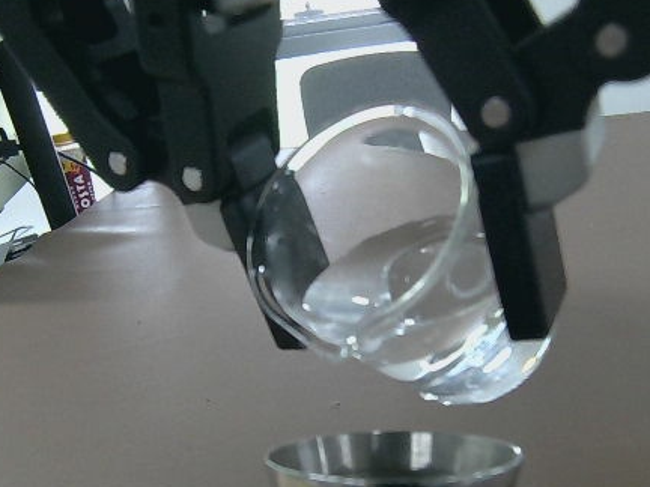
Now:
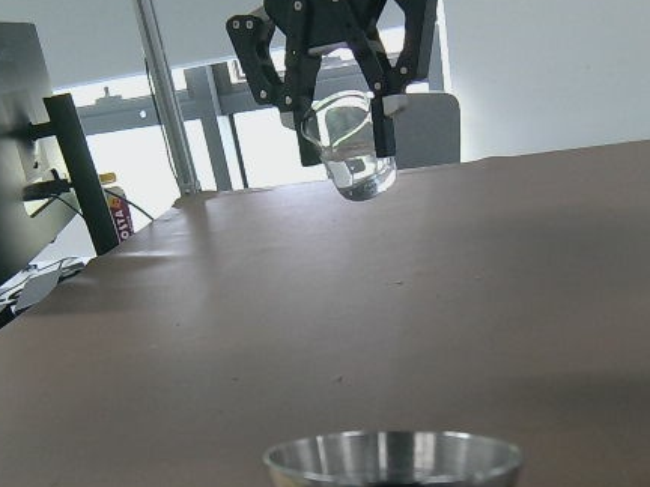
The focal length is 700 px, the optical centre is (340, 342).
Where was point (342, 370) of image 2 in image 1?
[341, 390]
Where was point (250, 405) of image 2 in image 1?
[227, 436]
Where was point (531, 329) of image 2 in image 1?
[572, 341]
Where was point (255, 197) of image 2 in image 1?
hidden
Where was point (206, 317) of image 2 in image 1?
[175, 312]
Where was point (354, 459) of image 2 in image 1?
moved
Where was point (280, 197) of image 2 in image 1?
hidden
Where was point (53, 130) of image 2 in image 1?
out of view
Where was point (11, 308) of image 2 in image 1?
out of view
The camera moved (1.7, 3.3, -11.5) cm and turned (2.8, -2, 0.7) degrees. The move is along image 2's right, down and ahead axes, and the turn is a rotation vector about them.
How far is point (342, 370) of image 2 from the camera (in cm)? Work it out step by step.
Match in image 1: (341, 390)
Lens distortion: small
With the camera's turn undone = (341, 390) rotated by (-2.8, 2, -0.7) degrees = (366, 424)
Disparity in y = 424 - 370 = 54 px
Pixels from centre = 424 - 342 = 82 px
Depth = (focal length × move down - pixels from centre × move ahead) / disparity = (700 × 3.3 - 82 × (-11.5)) / 54 = (2310 - (-943)) / 54 = 3253 / 54 = 60.2 cm
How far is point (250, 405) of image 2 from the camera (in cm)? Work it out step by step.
Match in image 1: (227, 436)
Lens distortion: small
With the camera's turn undone = (227, 436) rotated by (-2.8, 2, -0.7) degrees = (253, 472)
Disparity in y = 472 - 405 = 67 px
Pixels from centre = 472 - 342 = 130 px
Depth = (focal length × move down - pixels from centre × move ahead) / disparity = (700 × 3.3 - 130 × (-11.5)) / 67 = (2310 - (-1495)) / 67 = 3805 / 67 = 56.8 cm
